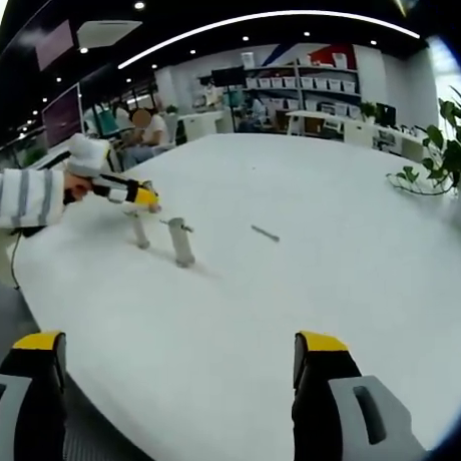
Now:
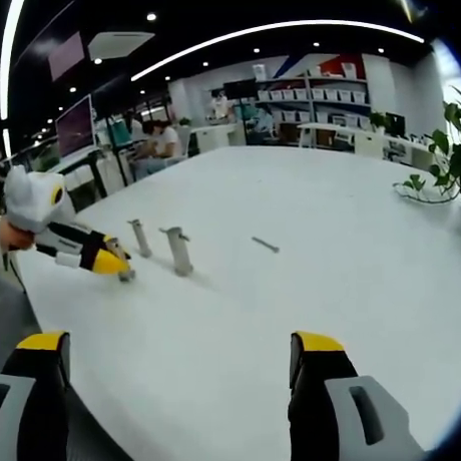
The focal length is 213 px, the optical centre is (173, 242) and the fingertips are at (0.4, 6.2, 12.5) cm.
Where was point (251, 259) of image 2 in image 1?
[251, 249]
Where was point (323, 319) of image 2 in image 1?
[322, 311]
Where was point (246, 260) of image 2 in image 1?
[245, 249]
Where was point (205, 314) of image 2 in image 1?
[210, 306]
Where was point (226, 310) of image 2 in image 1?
[230, 301]
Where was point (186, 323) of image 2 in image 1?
[191, 315]
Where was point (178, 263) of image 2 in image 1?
[180, 254]
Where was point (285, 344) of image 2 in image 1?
[287, 342]
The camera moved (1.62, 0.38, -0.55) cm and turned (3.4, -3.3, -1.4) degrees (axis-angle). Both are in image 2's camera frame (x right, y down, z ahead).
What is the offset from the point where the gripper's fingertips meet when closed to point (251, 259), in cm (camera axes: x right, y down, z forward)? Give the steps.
Match in image 1: (251, 249)
Lens distortion: small
Corrected for the turn = (251, 249) rotated by (-3.4, 3.3, 1.4) degrees = (265, 264)
Shift in x = 265 - 251 = 14 px
Pixels from centre = 265 - 173 = 92 px
Depth = (focal length × move right - pixels from centre × move ahead) / shift = (213 × 1.62 - 92 × (-0.55)) / 14 = (345.06 - (-50.6)) / 14 = 395.66 / 14 = 28.3 cm
Right of the camera ≈ 10.9 cm
Down from the camera ≈ 2.5 cm
Offset = (right, down, depth) - fingertips = (10.9, 2.5, 28.3) - (0.4, 6.2, 12.5) = (10.5, -3.7, 15.8) cm
Would the fingertips close on that exact spot? no
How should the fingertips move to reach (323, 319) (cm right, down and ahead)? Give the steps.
Match in image 1: (322, 311)
Lens distortion: too large to triangulate
Depth ≈ 16.6 cm
Right of the camera ≈ 15.1 cm
Down from the camera ≈ 7.8 cm
Offset = (right, down, depth) - fingertips = (15.1, 7.8, 16.6) - (0.4, 6.2, 12.5) = (14.7, 1.6, 4.1) cm
Would the fingertips close on that exact spot? no
